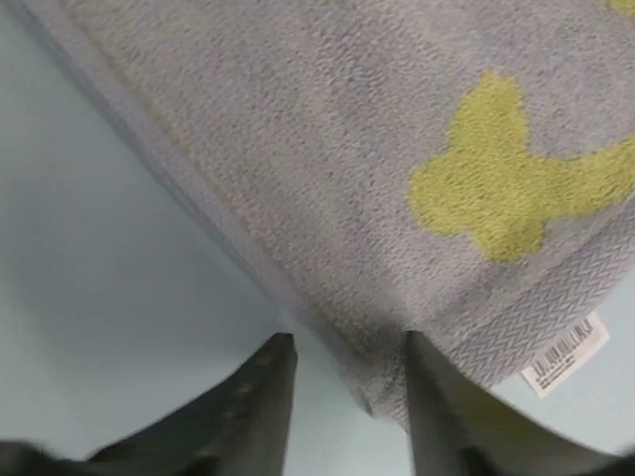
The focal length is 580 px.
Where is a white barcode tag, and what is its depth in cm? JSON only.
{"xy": [587, 337], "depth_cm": 17.7}
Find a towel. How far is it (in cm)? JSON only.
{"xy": [437, 127], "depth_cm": 14.1}
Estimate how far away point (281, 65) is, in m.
0.127
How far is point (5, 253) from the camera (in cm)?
12.7
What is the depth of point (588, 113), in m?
0.150
